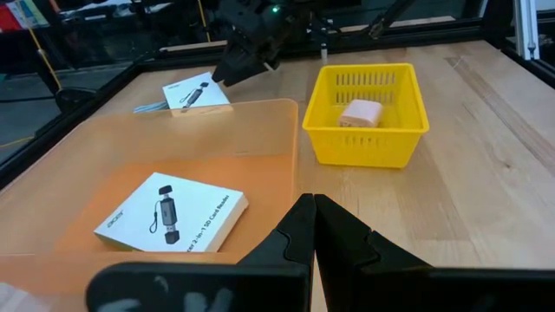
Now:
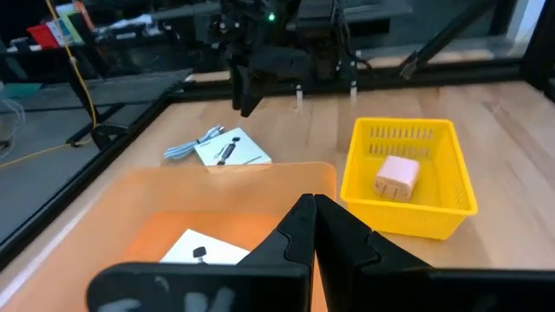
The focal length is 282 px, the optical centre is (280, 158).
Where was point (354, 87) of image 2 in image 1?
[324, 48]
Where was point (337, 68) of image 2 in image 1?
[308, 31]
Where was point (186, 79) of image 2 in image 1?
[157, 50]
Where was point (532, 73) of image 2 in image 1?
[490, 33]
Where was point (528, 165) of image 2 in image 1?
[482, 106]
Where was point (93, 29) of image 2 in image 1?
[59, 12]
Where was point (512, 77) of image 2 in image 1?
[473, 37]
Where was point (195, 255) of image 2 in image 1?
[161, 192]
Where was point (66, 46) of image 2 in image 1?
[29, 28]
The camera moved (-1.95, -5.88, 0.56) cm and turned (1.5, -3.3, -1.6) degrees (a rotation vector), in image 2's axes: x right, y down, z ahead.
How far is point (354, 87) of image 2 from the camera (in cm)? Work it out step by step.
Same point in image 1: (324, 48)
Lens distortion: small
Without the rotation = (324, 48) rotated by (-1.5, 3.3, 1.6) degrees = (343, 57)
Shift in y = 57 - 87 = -30 px
Pixels from centre = 57 - 158 = -101 px
Depth = (focal length * move down - pixels from centre * move ahead) / shift = (282 * (-5.88) - (-101) * 0.56) / (-30) = (-1658.16 - (-56.56)) / (-30) = -1601.6 / (-30) = 53.4 cm
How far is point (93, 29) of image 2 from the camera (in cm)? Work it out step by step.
Same point in image 1: (59, 12)
Lens distortion: small
Without the rotation = (59, 12) rotated by (-1.5, 3.3, 1.6) degrees = (90, 21)
Shift in y = 21 - 29 = -8 px, too small to triangulate
Estimated depth ≈ 186.3 cm
